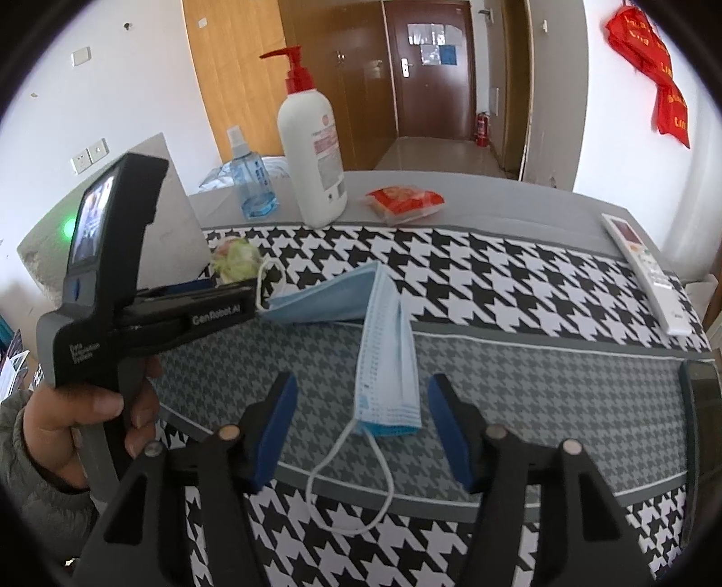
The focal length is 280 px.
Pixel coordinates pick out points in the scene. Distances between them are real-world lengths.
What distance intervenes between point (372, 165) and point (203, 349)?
8.167 feet

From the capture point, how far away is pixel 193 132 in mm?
1061

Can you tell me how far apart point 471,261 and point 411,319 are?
84mm

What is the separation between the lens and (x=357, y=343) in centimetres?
18.2

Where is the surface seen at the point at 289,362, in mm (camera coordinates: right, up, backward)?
(-48, -37, -179)

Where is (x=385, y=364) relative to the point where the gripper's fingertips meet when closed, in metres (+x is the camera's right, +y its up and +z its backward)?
(0.011, 0.007, -0.009)

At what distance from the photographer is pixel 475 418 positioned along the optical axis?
0.076 meters

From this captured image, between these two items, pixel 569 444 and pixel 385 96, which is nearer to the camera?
pixel 569 444

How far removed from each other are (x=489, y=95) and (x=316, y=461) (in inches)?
147.20

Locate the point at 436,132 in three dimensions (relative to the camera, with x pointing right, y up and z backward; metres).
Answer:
(0.964, 2.258, -2.970)

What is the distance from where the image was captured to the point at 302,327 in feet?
0.648

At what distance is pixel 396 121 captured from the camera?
2985 mm

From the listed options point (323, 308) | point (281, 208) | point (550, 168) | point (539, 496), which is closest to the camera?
point (539, 496)

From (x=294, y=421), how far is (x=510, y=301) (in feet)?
0.565

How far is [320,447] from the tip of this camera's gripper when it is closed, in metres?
0.048

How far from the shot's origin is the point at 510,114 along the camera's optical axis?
1.725 m

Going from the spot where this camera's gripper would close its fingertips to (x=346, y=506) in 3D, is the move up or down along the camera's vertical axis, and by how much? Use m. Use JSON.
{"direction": "down", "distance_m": 0.064}

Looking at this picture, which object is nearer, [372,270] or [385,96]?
[372,270]

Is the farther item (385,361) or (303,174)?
(303,174)

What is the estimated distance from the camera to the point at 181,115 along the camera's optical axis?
93.8cm

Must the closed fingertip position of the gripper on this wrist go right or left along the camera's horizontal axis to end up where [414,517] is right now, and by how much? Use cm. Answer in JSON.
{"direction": "right", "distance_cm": 2.5}

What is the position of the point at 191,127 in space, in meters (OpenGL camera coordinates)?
(-0.911, 0.961, -1.035)

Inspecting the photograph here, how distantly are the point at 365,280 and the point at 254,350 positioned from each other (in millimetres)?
96

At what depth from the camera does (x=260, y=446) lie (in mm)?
68

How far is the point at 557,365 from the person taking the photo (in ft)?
0.481

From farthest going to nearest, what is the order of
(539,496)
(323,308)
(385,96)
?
(385,96), (323,308), (539,496)

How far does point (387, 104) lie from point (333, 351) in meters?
3.338
